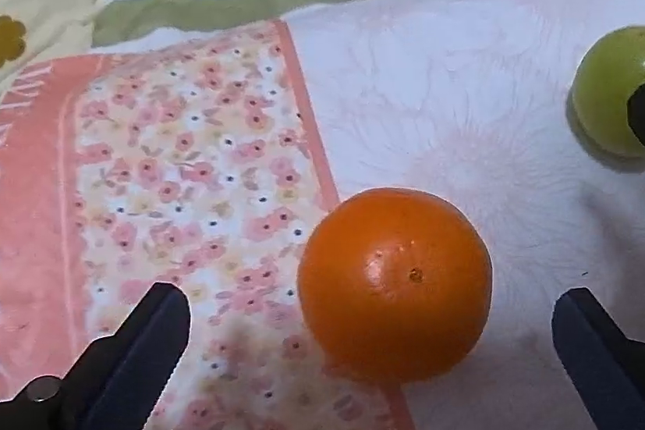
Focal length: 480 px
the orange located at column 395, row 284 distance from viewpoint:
120 mm.
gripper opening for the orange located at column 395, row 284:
55 mm.
